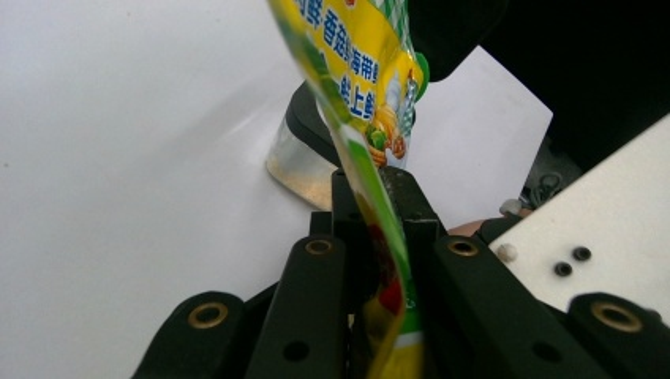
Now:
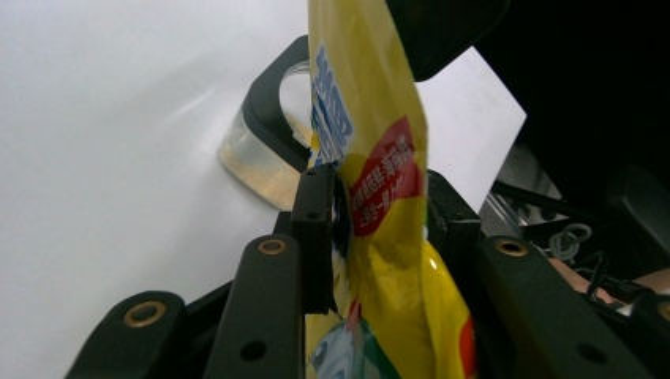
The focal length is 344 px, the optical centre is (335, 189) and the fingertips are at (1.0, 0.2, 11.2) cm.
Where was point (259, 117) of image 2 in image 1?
[301, 122]
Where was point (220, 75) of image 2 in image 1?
[261, 99]
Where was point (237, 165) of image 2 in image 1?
[282, 172]
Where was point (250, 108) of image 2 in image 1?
[293, 114]
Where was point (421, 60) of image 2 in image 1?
[437, 62]
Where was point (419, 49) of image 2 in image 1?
[434, 51]
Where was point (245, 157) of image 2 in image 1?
[289, 164]
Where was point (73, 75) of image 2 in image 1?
[144, 109]
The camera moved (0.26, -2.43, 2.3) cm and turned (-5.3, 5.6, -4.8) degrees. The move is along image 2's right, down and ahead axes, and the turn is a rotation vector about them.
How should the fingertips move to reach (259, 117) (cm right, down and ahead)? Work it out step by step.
Same point in image 1: (301, 122)
Lens distortion: small
Without the rotation = (301, 122) rotated by (5.3, -5.6, 4.8) degrees = (273, 83)
Disparity in y = 83 - 117 = -34 px
Pixels from centre = 83 - 189 = -106 px
Depth = (focal length * move down - pixels from centre * move ahead) / disparity = (344 * (-2.43) - (-106) * 2.3) / (-34) = (-835.92 - (-243.8)) / (-34) = -592.12 / (-34) = 17.4 cm
Right of the camera = (x - centre x) * depth / focal length = (259 - 335) * 17.4 / 344 = -3.8 cm
Down from the camera = (y - centre y) * depth / focal length = (117 - 189) * 17.4 / 344 = -3.6 cm
From the fingertips = (right, down, depth) - fingertips = (-3.8, -3.6, 17.4) - (1.0, 0.2, 11.2) = (-4.8, -3.8, 6.2) cm
Is that point where the fingertips would close? no
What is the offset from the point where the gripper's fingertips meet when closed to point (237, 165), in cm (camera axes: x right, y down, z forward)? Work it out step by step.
Same point in image 1: (282, 172)
Lens distortion: small
Without the rotation = (282, 172) rotated by (5.3, -5.6, 4.8) degrees = (249, 133)
Disparity in y = 133 - 165 = -32 px
Pixels from centre = 133 - 189 = -56 px
Depth = (focal length * move down - pixels from centre * move ahead) / disparity = (344 * (-2.43) - (-56) * 2.3) / (-32) = (-835.92 - (-128.8)) / (-32) = -707.12 / (-32) = 22.1 cm
Right of the camera = (x - centre x) * depth / focal length = (237 - 335) * 22.1 / 344 = -6.3 cm
Down from the camera = (y - centre y) * depth / focal length = (165 - 189) * 22.1 / 344 = -1.5 cm
From the fingertips = (right, down, depth) - fingertips = (-6.3, -1.5, 22.1) - (1.0, 0.2, 11.2) = (-7.3, -1.7, 10.9) cm
Is that point where the fingertips would close? no
